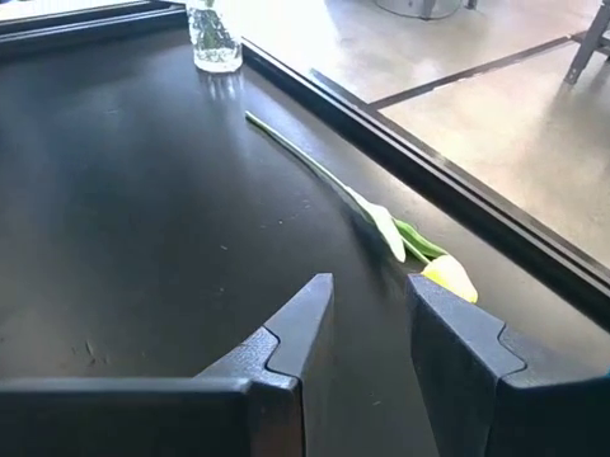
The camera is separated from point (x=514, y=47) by 109.0 inches.
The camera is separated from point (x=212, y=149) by 17.4 inches.
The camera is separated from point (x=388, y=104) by 84.9 inches.
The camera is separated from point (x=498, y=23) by 120.1 inches.
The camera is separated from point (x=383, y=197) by 15.8 inches.
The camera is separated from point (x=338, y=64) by 96.8 inches.
